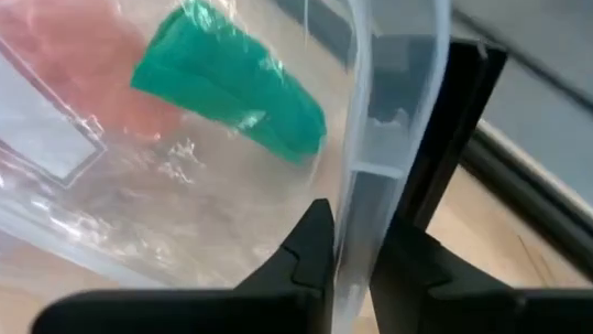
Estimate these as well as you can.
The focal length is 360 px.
does pixel (43, 89) sit closer to the lens than pixel (498, 239) does
Return a boolean.
Answer:
false
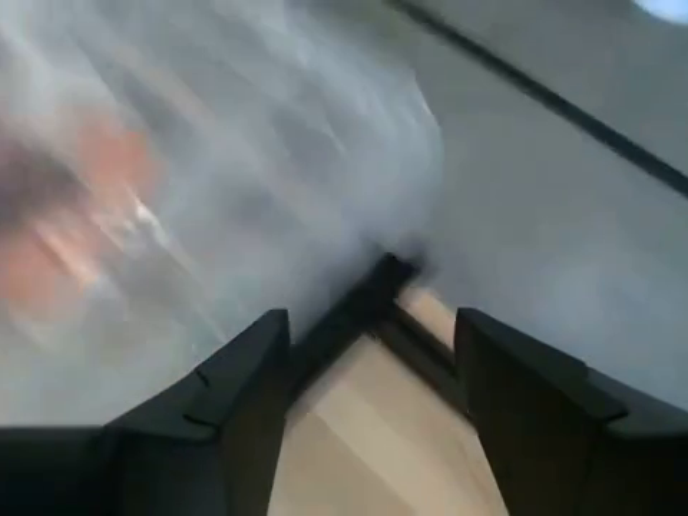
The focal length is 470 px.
does pixel (424, 307) sit closer to the lens than pixel (225, 466) does
Return a boolean.
Answer:
false
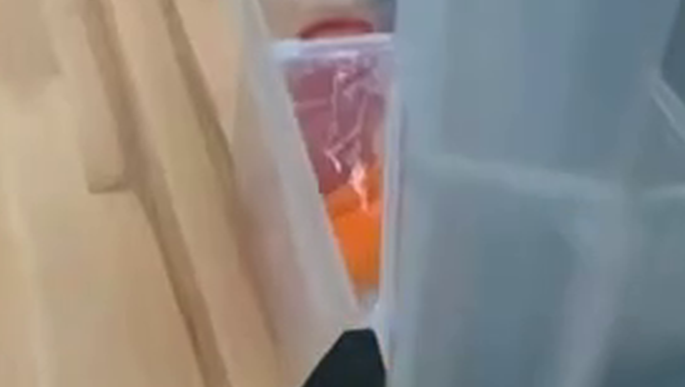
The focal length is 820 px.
does pixel (179, 99) sit closer to the lens than pixel (224, 262) does
Return a boolean.
Answer:
false
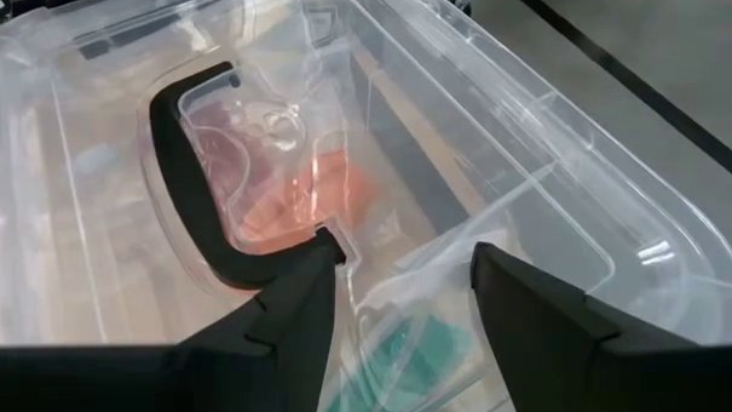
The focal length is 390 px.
does pixel (553, 304) sit closer to the lens than pixel (47, 216) does
Return a boolean.
Answer:
true
